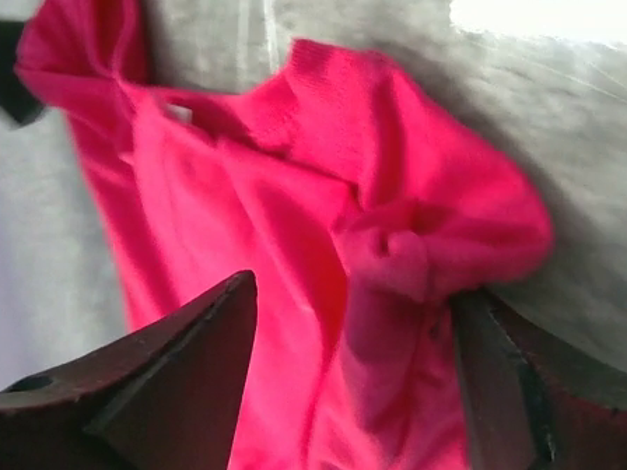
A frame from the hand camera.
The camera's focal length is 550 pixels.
Looking through the camera, the spot at pixel x=164, y=214 is about 239 millimetres away.
From the lens, the spot at pixel x=45, y=397 is about 68 millimetres away.
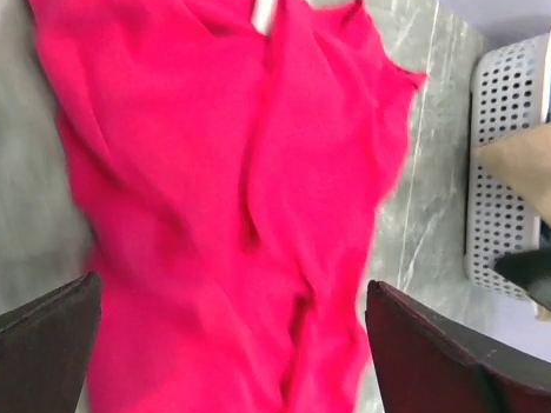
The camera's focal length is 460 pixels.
Looking through the camera, the spot at pixel x=357, y=366 is about 356 millimetres away.
From the lens, the spot at pixel x=305, y=160 is about 285 millimetres away.
